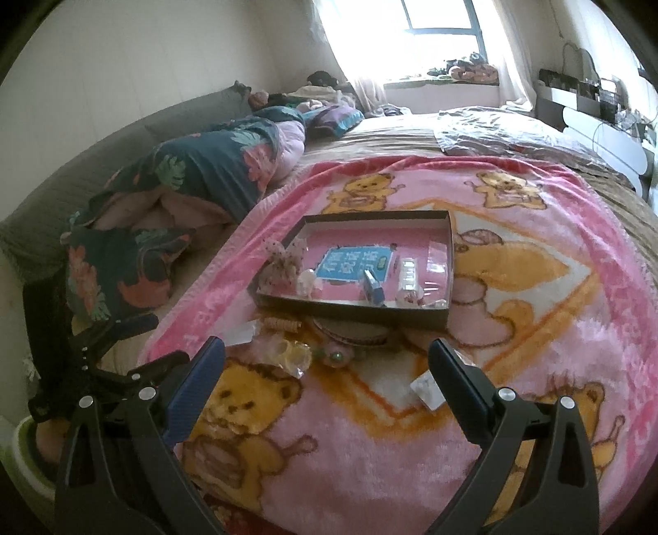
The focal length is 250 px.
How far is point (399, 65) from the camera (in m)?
2.056
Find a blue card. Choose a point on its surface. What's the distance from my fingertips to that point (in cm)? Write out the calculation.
Where the fingertips would meet: pixel (328, 340), depth ≈ 12.9 cm
Blue card: pixel (346, 264), depth ≈ 42.3 cm
Ahead = object depth - fingertip depth = 42.3 - 12.9 = 29.4 cm
Right of the fingertips ≈ 3.1 cm
Down from the fingertips ≈ -4.6 cm
Distance = √(ahead² + right² + down²) = √(29.4² + 3.1² + (-4.6)²) = 29.9 cm
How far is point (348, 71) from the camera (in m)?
2.044
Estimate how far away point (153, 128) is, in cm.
108.4
